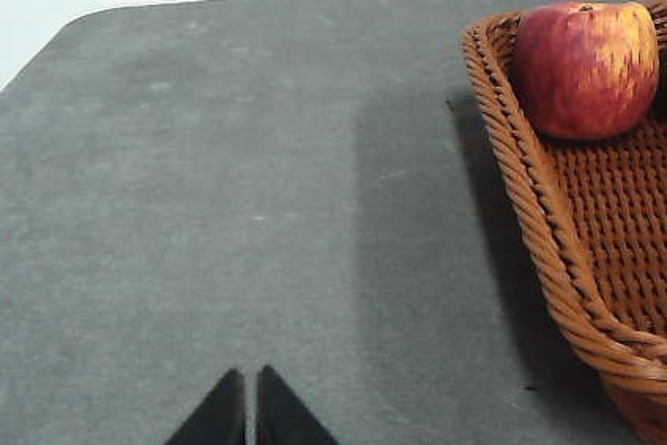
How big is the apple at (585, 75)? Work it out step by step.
Actual size ≈ 6.7 cm
Endpoints: (585, 2), (585, 139)
Size in the image = 139 − 2 = 137 px
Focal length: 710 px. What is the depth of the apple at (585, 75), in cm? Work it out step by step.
Depth = focal length × actual size ÷ size in the image = 710 × 6.7 ÷ 137 = 34.7 cm
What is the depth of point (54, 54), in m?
0.67
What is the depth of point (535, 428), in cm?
24.8
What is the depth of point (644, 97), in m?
0.35
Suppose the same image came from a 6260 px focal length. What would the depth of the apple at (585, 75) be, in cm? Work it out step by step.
Depth = focal length × actual size ÷ size in the image = 6260 × 6.7 ÷ 137 = 306.1 cm
